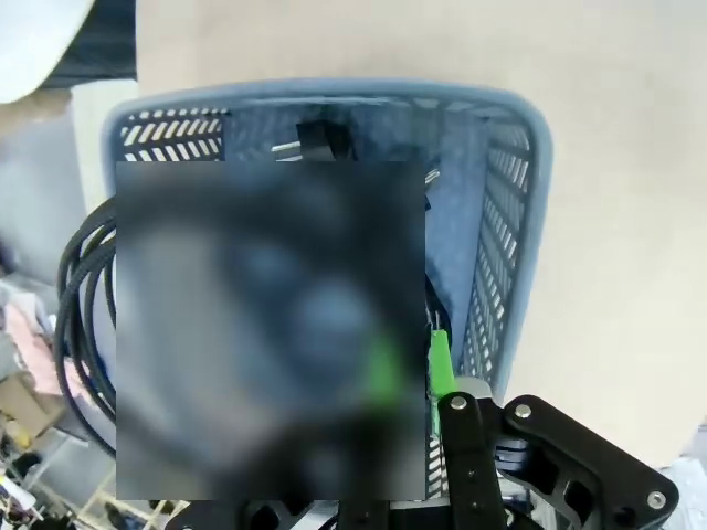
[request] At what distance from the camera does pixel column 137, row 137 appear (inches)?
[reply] Approximately 7.9 inches.
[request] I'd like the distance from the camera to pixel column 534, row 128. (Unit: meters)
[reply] Approximately 0.139 meters.
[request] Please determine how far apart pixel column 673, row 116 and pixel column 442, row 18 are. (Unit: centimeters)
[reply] Approximately 18.8 centimeters.
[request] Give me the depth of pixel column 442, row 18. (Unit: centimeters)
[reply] Approximately 23.1 centimeters.
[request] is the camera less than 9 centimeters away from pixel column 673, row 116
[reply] No.
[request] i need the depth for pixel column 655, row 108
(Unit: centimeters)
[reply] Approximately 21.8 centimeters.
